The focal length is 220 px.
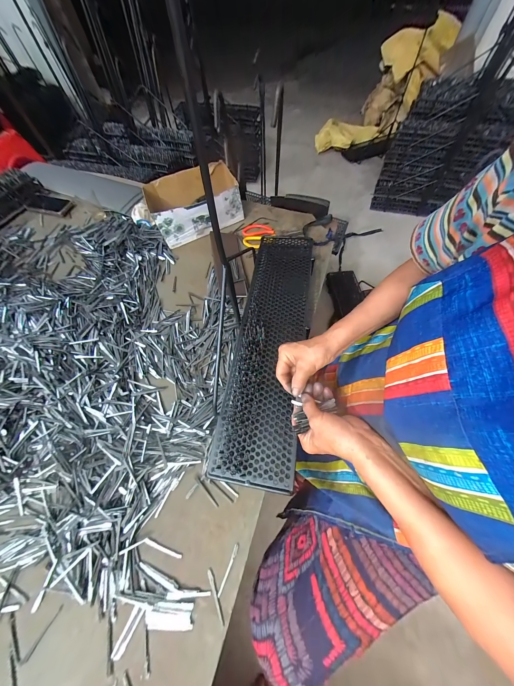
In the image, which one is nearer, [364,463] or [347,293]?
[364,463]

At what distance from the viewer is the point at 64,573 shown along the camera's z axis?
0.363 m

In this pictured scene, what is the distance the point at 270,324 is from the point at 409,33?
97.42 inches

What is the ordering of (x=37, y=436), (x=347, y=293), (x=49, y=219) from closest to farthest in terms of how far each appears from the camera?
(x=37, y=436)
(x=49, y=219)
(x=347, y=293)

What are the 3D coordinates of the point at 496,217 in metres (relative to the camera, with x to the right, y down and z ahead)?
(0.216, -0.113, 0.199)

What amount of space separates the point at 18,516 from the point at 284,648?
1.636 ft

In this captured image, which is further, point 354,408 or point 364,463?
point 354,408

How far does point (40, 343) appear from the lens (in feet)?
1.792

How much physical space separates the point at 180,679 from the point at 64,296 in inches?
32.55

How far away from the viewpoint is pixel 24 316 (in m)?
0.585

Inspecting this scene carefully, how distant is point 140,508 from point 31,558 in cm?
19.4

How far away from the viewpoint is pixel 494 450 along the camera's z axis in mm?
162

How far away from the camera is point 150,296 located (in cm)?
64.1

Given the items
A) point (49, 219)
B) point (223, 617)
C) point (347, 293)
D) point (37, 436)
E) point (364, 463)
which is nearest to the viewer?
point (364, 463)

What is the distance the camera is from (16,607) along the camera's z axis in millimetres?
355

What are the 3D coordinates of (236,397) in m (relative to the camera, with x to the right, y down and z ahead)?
(-0.040, 0.103, 0.417)

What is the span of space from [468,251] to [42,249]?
113.8 centimetres

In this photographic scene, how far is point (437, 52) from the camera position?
1.227 m

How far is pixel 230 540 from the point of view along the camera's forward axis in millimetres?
376

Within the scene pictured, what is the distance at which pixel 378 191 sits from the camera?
1413 millimetres

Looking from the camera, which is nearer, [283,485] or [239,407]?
[283,485]

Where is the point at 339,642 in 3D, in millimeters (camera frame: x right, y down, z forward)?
(106, 384, 284)

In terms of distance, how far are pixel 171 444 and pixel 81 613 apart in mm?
265
